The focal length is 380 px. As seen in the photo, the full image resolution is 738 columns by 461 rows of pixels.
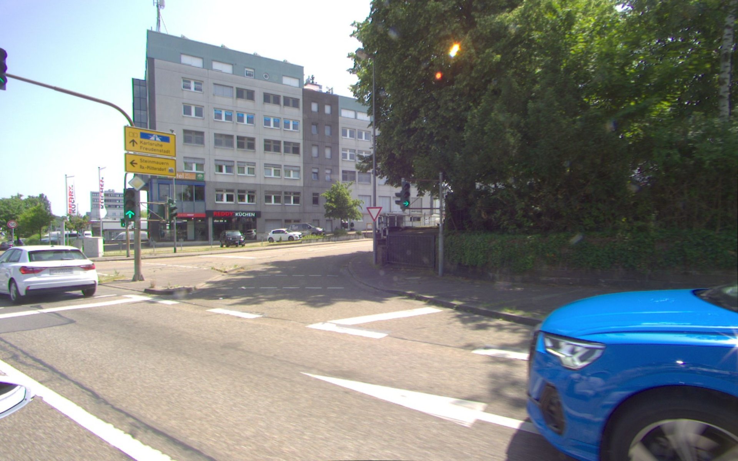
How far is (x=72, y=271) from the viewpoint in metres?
9.62

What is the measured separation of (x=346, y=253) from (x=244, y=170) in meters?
25.9

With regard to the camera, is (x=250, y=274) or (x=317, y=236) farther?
(x=317, y=236)

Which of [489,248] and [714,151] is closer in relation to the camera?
[714,151]

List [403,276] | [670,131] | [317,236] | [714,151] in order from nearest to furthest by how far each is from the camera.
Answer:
1. [714,151]
2. [670,131]
3. [403,276]
4. [317,236]

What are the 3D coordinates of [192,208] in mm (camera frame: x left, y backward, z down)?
(20791, -44438, -3354)

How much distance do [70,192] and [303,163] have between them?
25.6m

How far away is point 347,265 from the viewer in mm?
20725

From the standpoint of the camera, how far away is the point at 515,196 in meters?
10.7

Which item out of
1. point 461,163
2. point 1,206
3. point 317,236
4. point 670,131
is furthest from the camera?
point 1,206

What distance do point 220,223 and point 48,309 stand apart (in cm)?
3940

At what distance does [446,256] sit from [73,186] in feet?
122

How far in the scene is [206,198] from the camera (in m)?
45.2

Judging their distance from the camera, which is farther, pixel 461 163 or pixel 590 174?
pixel 461 163

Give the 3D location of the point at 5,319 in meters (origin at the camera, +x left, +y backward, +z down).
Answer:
(6.98, -7.23, 1.52)

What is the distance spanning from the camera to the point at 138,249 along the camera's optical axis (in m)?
38.0

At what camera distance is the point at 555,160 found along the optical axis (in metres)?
9.23

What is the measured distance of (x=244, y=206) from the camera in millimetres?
47443

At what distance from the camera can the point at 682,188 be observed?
924cm

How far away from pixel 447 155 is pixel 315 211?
4046 centimetres

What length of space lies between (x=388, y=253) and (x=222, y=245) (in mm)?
27170

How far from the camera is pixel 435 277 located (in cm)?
1324

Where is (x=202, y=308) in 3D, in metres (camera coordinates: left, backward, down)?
(3.76, -8.48, 1.53)
